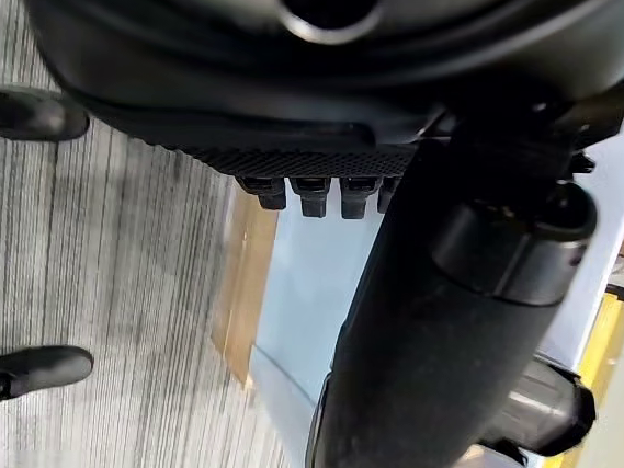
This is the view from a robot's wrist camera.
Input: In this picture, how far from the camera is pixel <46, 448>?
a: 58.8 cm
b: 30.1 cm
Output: a
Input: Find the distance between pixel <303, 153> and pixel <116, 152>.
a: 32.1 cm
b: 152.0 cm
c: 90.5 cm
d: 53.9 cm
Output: d
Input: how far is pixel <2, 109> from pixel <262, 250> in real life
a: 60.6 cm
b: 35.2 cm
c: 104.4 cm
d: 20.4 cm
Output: b
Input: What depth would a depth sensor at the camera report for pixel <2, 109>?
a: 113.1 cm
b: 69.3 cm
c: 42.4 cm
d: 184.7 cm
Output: c
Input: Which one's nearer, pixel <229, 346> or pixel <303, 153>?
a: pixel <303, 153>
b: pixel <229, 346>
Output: a
